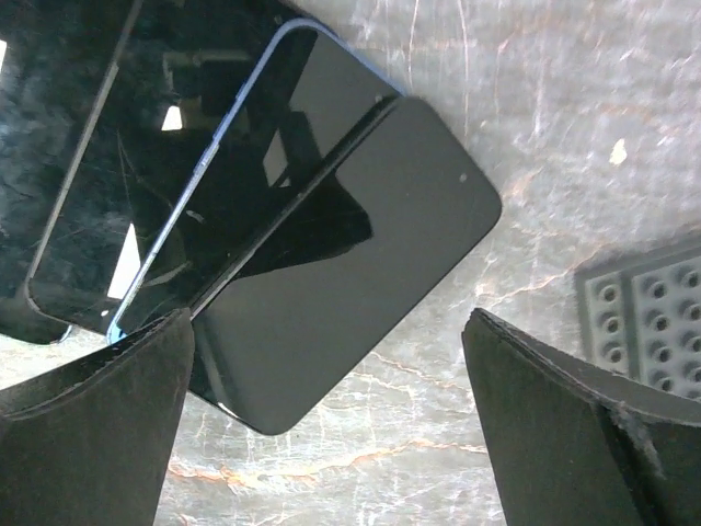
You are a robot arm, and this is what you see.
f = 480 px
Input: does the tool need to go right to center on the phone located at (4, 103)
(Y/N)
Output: N
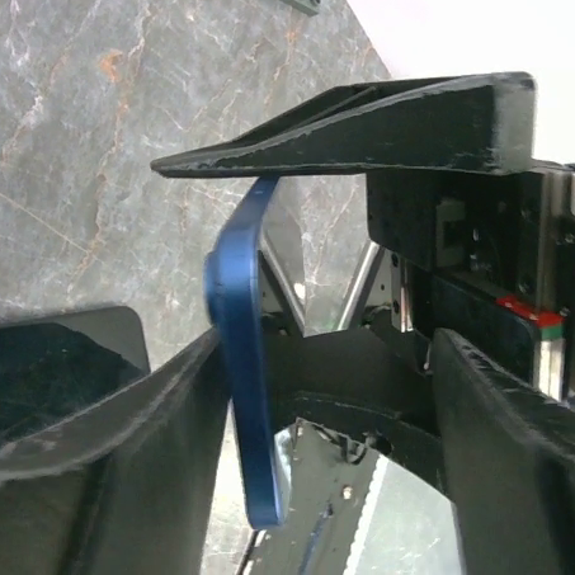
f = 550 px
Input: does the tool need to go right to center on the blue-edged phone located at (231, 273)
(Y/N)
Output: N
